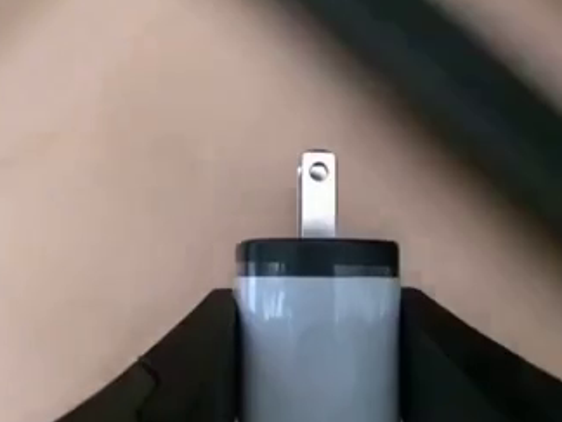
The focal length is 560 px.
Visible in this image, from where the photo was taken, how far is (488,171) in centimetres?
12.1

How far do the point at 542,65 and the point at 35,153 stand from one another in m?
0.11

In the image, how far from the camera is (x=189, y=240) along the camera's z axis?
12.2 centimetres

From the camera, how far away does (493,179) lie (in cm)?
12.1

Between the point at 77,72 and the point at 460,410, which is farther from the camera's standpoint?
the point at 77,72

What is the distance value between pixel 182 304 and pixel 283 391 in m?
0.04

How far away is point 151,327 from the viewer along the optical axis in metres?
0.12

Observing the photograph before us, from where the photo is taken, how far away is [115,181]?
12.5 centimetres

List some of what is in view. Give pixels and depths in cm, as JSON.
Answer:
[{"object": "white plug adapter", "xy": [320, 363], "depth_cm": 8.9}]

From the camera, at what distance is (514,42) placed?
0.409 feet

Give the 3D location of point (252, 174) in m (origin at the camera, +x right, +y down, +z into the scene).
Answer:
(-0.006, -0.008, 0.124)

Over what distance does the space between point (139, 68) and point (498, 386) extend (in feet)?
0.33

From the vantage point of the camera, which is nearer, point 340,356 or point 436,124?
point 340,356

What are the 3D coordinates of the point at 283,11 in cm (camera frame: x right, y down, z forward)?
(0.1, -4.6, 12.9)

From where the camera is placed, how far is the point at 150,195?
124mm

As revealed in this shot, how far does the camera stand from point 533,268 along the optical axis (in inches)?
4.65
